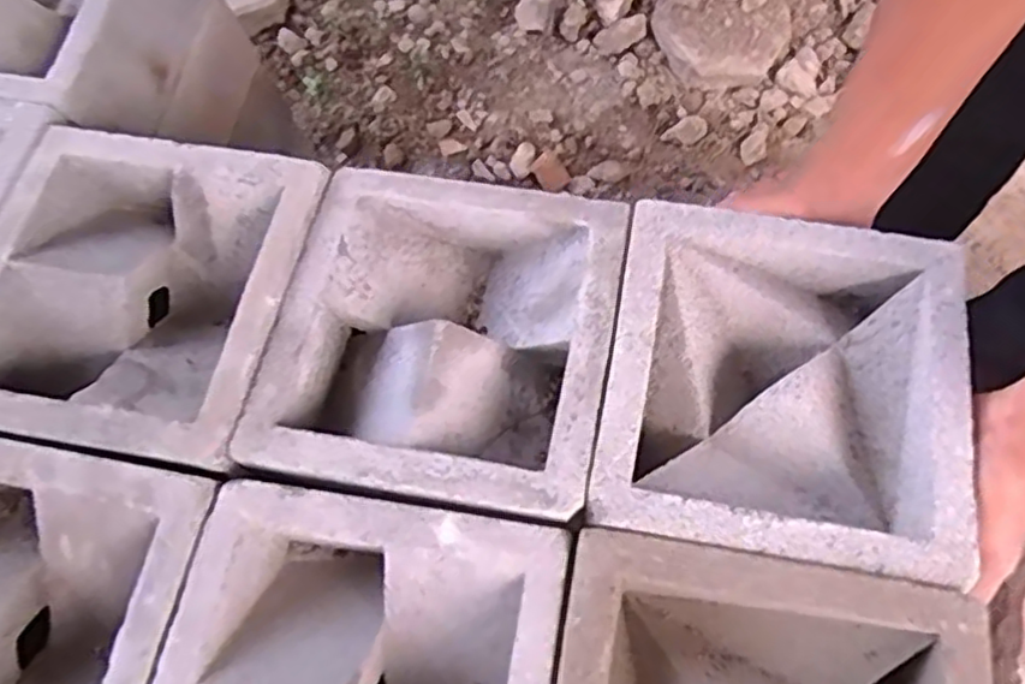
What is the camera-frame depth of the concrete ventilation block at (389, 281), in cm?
48.3
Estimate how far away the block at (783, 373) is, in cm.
46.2
